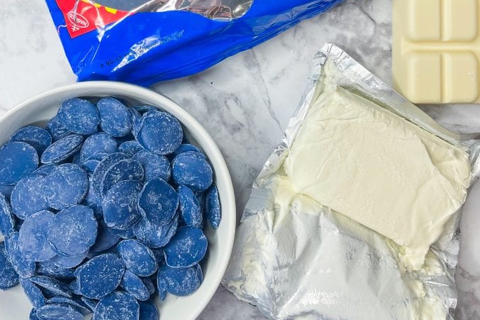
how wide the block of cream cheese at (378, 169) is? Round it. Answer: A grasp on the block of cream cheese at (378, 169) requires a jaw opening of about 7 centimetres.
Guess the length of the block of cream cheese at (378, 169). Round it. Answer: At its longest, the block of cream cheese at (378, 169) measures roughly 11 centimetres.
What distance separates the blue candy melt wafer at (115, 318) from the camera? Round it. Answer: The blue candy melt wafer at (115, 318) lies at roughly 52 centimetres from the camera.
